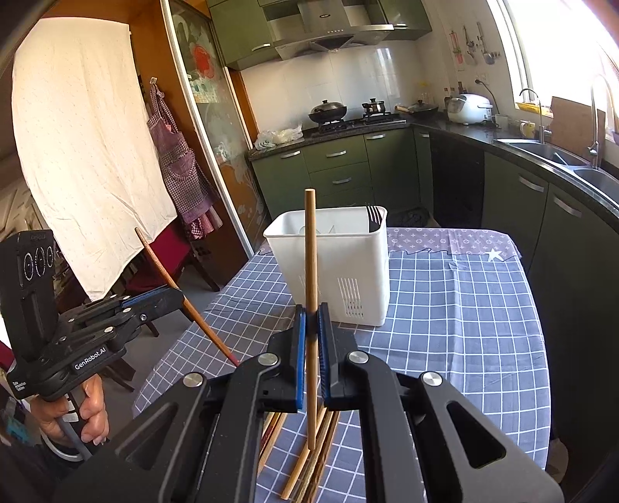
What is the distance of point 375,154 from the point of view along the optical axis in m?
1.63

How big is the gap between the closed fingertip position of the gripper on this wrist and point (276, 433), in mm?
196

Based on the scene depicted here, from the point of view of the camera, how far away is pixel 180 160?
109.4 cm

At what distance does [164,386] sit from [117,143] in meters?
1.11

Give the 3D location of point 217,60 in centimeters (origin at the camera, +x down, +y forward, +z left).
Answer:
(-150.9, 128.7, 70.3)

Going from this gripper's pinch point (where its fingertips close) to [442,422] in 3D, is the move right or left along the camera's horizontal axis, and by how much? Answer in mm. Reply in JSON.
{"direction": "right", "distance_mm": 37}

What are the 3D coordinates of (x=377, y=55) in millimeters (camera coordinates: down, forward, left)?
(-1852, 1556, -648)

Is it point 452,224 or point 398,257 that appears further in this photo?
point 452,224

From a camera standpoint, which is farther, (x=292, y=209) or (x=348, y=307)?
(x=292, y=209)

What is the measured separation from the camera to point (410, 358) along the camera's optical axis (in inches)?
10.29

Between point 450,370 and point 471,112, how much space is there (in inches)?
61.48

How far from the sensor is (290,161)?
1.69 m

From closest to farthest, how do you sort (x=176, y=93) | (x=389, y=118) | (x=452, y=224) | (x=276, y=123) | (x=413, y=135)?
(x=176, y=93) → (x=452, y=224) → (x=413, y=135) → (x=389, y=118) → (x=276, y=123)

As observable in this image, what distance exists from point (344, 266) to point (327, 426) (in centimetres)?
18.5

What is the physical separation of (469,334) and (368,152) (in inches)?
64.73

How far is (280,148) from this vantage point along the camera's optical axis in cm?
162.7

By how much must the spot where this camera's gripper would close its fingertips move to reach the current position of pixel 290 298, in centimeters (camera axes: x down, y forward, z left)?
(4.0, 28.8, 3.2)

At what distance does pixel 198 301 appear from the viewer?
5.544 feet

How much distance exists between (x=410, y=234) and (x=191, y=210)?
1193mm

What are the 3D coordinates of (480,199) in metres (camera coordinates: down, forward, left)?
(-0.269, 0.911, -0.835)

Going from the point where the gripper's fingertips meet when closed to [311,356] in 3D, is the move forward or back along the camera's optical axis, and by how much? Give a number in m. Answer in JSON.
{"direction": "back", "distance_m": 0.022}

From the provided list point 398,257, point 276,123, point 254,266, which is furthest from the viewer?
point 276,123

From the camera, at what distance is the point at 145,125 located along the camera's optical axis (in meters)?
0.97

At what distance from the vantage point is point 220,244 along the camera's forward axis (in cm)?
149.9

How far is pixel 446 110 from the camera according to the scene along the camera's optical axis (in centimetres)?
141.6

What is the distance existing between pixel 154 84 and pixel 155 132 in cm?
31.2
